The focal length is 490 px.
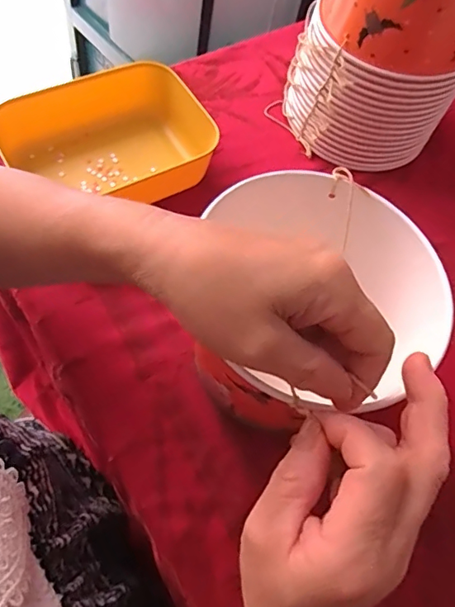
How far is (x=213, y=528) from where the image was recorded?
35.8 centimetres

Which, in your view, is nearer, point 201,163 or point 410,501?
point 410,501

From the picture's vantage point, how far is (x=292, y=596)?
0.736 feet

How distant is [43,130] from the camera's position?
46.9cm

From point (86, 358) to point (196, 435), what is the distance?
10.9cm

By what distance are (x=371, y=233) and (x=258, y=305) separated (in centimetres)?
16.8

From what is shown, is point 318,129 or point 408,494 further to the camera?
point 318,129

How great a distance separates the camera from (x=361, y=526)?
0.697 feet

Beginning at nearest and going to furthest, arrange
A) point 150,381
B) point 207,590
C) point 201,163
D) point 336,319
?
point 336,319
point 207,590
point 150,381
point 201,163

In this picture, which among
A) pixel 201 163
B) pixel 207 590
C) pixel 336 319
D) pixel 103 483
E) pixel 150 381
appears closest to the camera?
pixel 336 319

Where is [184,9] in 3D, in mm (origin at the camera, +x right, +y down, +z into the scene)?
(-82, -549, 872)

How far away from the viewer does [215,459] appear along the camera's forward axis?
38.1 centimetres

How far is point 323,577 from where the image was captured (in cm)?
21.4

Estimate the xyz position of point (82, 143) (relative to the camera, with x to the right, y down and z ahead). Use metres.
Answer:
(-0.155, -0.171, 0.501)

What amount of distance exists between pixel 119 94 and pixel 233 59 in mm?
186

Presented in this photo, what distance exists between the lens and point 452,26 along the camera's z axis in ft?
1.298

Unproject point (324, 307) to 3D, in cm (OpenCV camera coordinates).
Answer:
(4.0, 0.1, 21.0)

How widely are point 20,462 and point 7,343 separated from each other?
346 mm

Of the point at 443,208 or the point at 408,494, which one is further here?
the point at 443,208

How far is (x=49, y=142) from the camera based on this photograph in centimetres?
48.1

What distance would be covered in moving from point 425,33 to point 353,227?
0.633 feet

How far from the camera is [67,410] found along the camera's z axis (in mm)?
594

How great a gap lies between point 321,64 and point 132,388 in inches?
13.75
